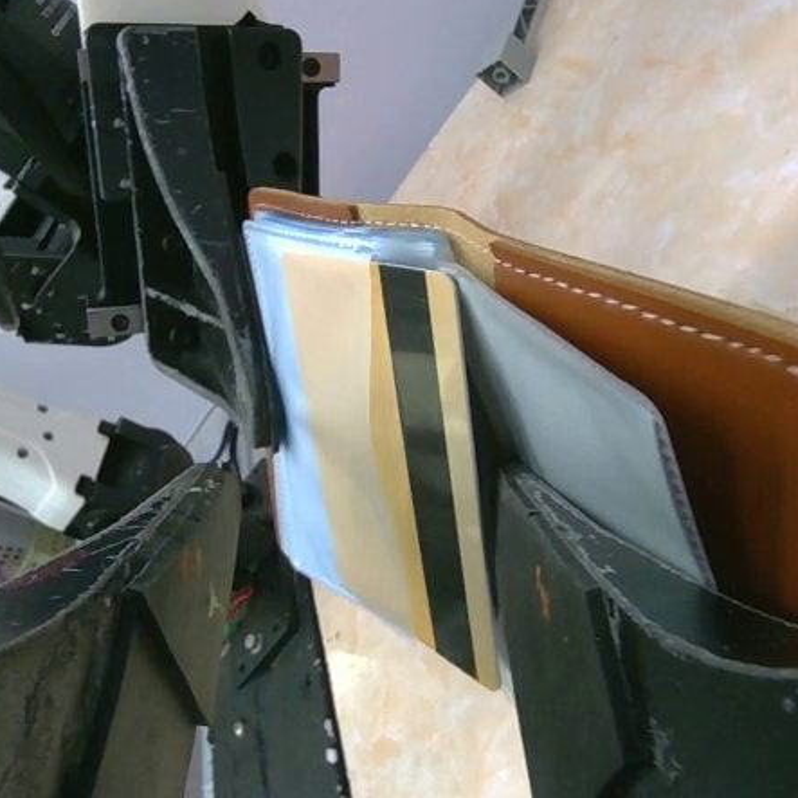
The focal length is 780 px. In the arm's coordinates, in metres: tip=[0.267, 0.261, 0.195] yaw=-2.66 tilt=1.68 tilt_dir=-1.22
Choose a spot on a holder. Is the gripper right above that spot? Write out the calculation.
Holder: at (717, 402)
Going straight down, the gripper lands at: (411, 507)
Offset right in the image ≈ 0.064 m
Offset up in the image ≈ -0.027 m, after correcting for the viewing angle (in raw pixels, the point is above the landing spot)
Image right, in the arm's axes = (cos(yaw), sin(yaw)) = (cos(-2.66), sin(-2.66)) = (-0.886, -0.463)
Image up, in the arm's axes = (-sin(yaw), cos(yaw)) = (0.463, -0.886)
Move = offset right · image right + offset up · image up = 0.064 · (-0.886, -0.463) + (-0.027) · (0.463, -0.886) = (-0.069, -0.006) m
New position = tip + move = (0.267, 0.261) + (-0.069, -0.006) = (0.198, 0.255) m
Distance to move = √((-0.069)² + (-0.006)²) = 0.069 m
Lined up (within 0.02 m)? 0.069 ≥ 0.02, so no
